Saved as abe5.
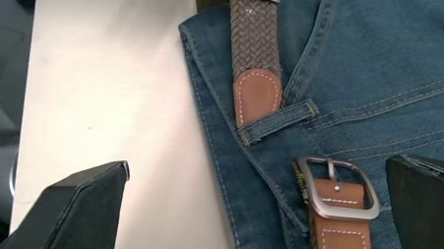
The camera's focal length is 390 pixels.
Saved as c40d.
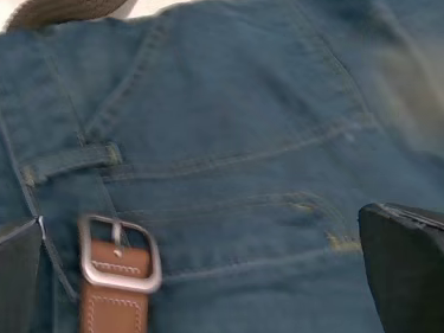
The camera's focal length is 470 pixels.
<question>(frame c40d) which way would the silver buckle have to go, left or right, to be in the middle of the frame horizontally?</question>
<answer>Right.</answer>
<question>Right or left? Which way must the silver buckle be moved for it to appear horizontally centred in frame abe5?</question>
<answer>Left.</answer>
